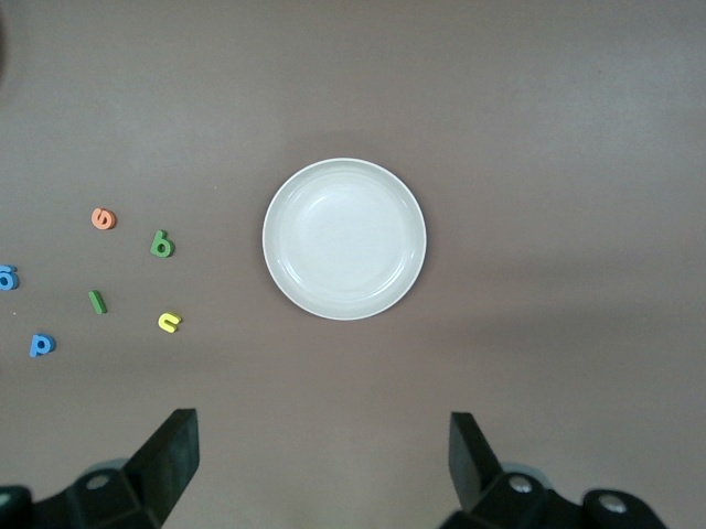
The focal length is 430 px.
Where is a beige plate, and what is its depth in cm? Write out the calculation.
Pixel: (344, 238)
Edges: (262, 249), (425, 229)
Span in pixels = √((425 - 262)² + (249 - 229)²) = 164 px
True span ≈ 20.0 cm
Distance from the camera = focal length × true span / span in pixels = 430 × 20.0 / 164 = 52.4 cm
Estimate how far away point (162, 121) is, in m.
0.520
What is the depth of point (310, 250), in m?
0.540
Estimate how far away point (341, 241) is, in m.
0.538
